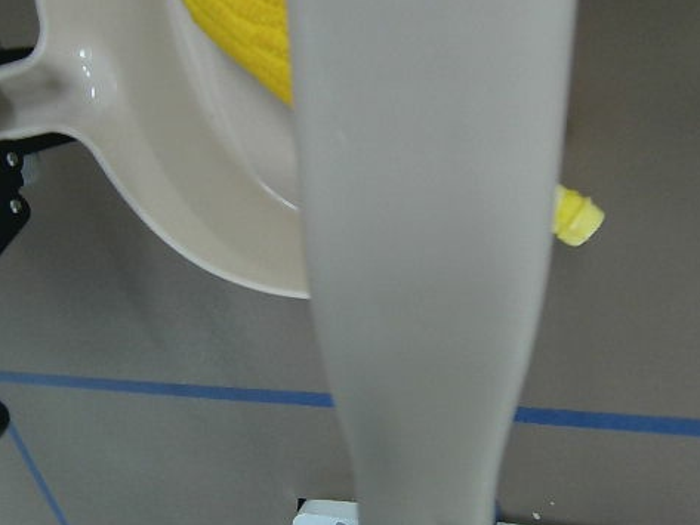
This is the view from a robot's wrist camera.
State how much farther from the camera the spot at x=207, y=332 is than the spot at x=533, y=74. Report lengths in inches.
13 inches

Can you measure the spot at x=653, y=423 to the spot at x=76, y=413? Report lengths in inches.
16 inches

How much is the distance from the spot at x=207, y=332 to the spot at x=489, y=274? Report lengths in inches.
13 inches

Estimate the camera's range to the spot at x=76, y=413. Report lengths in inches.
20 inches

need distance the spot at x=671, y=354 to the spot at x=533, y=74
Report lengths in inches.
10 inches

Find the distance between the spot at x=5, y=218 and the camera. Report lengths in inches.
11 inches

What's the z-distance of the spot at x=489, y=274 from the camera? Report lengths in inches.
4 inches

